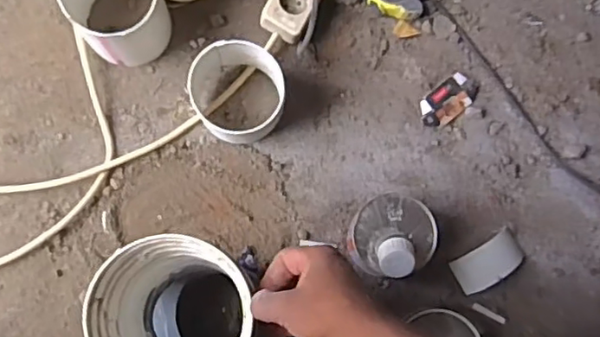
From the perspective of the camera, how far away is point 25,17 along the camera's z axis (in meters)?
0.873

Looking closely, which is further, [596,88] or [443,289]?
[596,88]

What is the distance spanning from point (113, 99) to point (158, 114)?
6.2 cm

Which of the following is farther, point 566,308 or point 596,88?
point 596,88

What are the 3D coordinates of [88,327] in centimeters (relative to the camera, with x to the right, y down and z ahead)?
(-16.9, 12.9, 49.7)

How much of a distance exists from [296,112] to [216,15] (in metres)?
0.174

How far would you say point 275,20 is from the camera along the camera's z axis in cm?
82.1

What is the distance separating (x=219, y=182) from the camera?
0.829 m

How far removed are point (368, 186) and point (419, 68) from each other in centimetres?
18.5

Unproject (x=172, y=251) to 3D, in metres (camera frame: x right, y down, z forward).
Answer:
(-0.107, 0.071, 0.526)

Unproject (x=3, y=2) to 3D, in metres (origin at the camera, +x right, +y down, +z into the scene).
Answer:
(-0.394, -0.220, 0.876)

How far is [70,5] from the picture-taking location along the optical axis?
778 millimetres

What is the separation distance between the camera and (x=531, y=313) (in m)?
0.791

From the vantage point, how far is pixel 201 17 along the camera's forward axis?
876 mm

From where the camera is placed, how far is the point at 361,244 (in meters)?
0.725

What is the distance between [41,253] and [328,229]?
0.370 meters

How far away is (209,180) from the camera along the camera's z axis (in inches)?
32.69

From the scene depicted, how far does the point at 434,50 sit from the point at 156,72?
1.267ft

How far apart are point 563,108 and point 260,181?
444mm

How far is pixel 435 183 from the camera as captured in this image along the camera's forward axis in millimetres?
826
